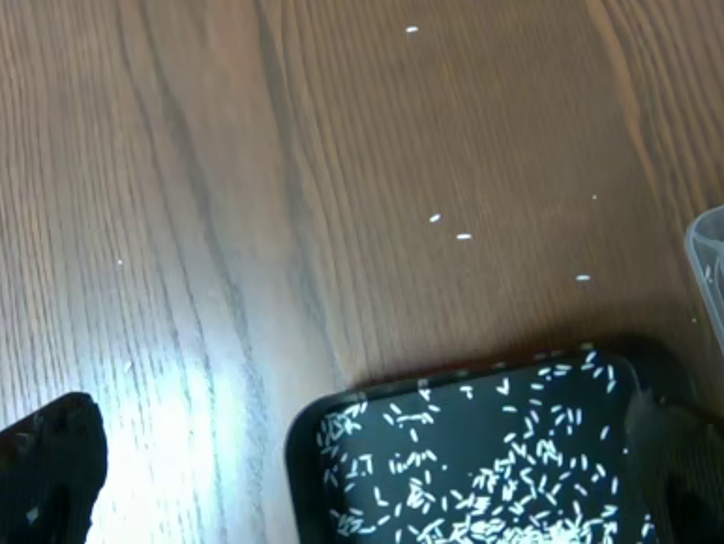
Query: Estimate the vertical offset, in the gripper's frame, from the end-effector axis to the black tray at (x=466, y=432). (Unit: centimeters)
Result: Move 16.8 cm down.
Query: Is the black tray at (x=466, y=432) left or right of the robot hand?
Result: Right for the black tray at (x=466, y=432).
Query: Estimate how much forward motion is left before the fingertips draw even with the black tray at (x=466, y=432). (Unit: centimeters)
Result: That'd be 15.8 cm.
